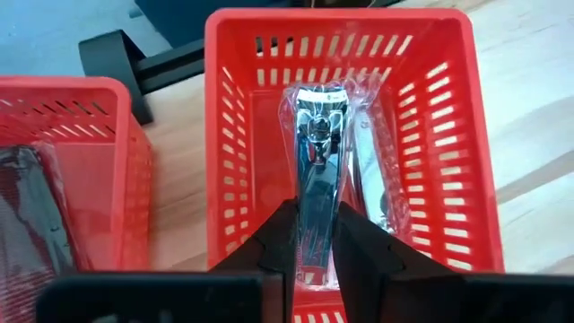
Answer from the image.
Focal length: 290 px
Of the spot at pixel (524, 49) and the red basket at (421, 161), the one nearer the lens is the red basket at (421, 161).
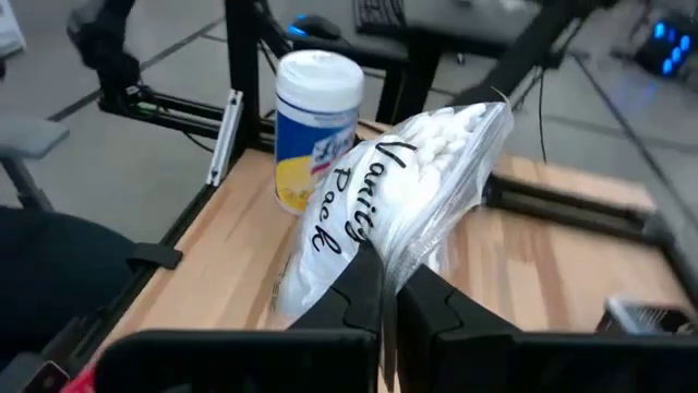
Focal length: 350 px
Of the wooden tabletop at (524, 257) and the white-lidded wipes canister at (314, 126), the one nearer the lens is the white-lidded wipes canister.
